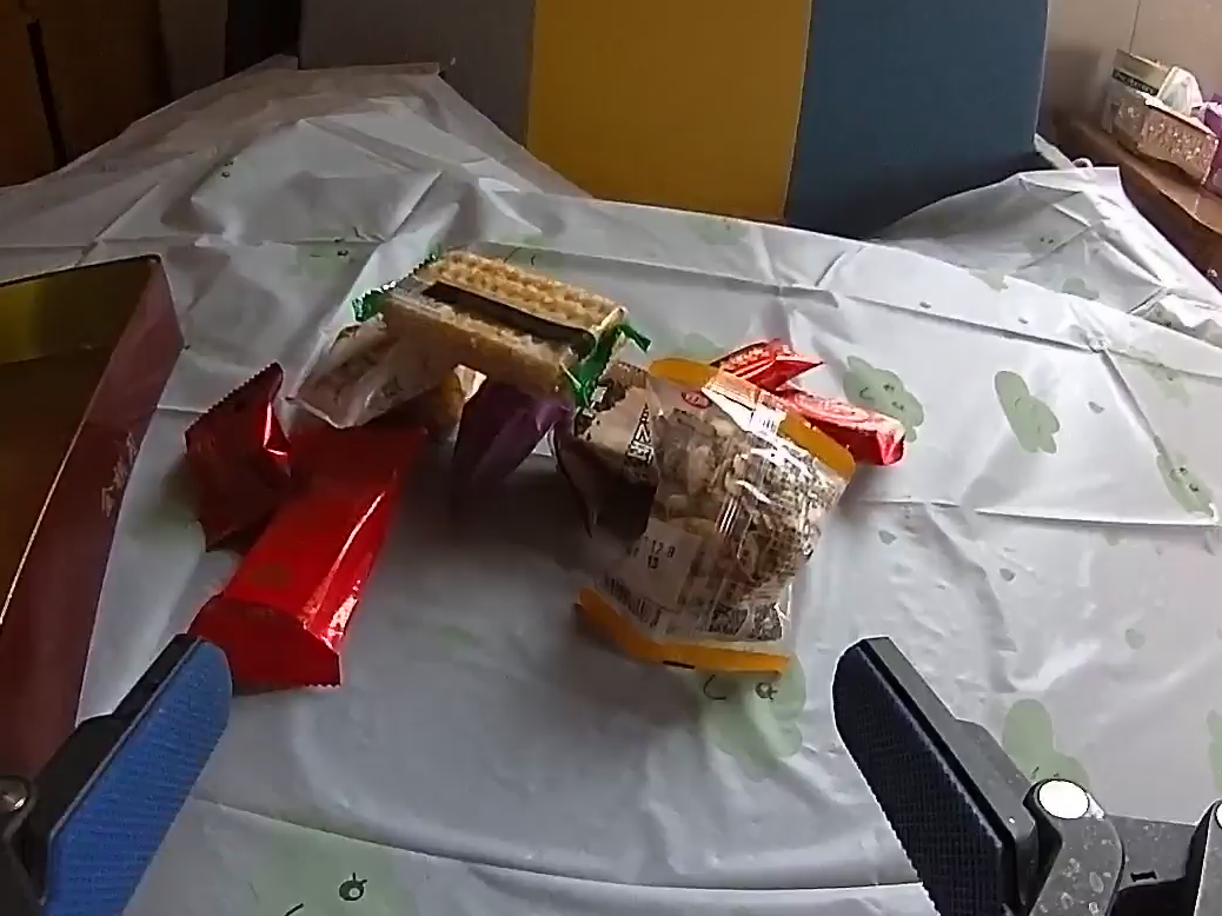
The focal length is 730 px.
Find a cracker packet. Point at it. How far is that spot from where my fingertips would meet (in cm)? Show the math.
Where the fingertips would meet: at (535, 628), depth ≈ 12.9 cm
Cracker packet: at (748, 485), depth ≈ 21.7 cm
Forward = object depth − fingertip depth = 21.7 − 12.9 = 8.8 cm
Right of the fingertips ≈ 6.7 cm
Down from the fingertips ≈ -1.9 cm
Distance = √(forward² + right² + down²) = √(8.8² + 6.7² + (-1.9)²) = 11.2 cm
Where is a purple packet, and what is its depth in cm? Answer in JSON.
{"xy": [506, 420], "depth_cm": 25.1}
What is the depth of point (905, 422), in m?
0.329
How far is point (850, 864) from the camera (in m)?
0.170
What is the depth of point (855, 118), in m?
0.856
